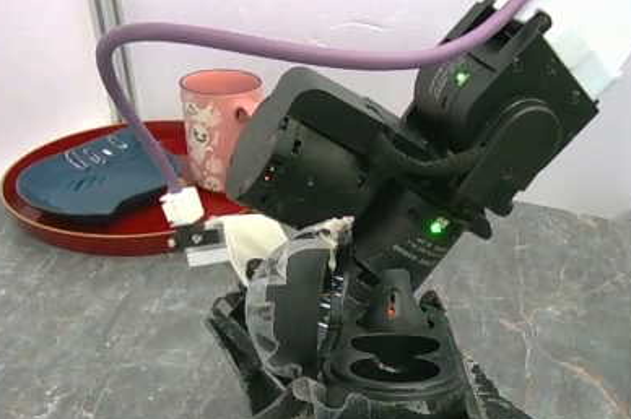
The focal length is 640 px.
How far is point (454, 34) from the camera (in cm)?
32.2
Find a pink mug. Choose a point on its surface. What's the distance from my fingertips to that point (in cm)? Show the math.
Where the fingertips would meet: at (397, 366), depth ~ 14.9 cm
Pink mug: at (220, 98), depth ~ 65.5 cm
Forward = object depth - fingertip depth = 65.5 - 14.9 = 50.6 cm
Right of the fingertips ~ -18.8 cm
Down from the fingertips ~ -21.3 cm
Total distance = sqrt(forward**2 + right**2 + down**2) = sqrt(50.6**2 + (-18.8)**2 + (-21.3)**2) = 58.0 cm
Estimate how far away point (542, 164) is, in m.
0.302
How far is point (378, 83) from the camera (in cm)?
78.5
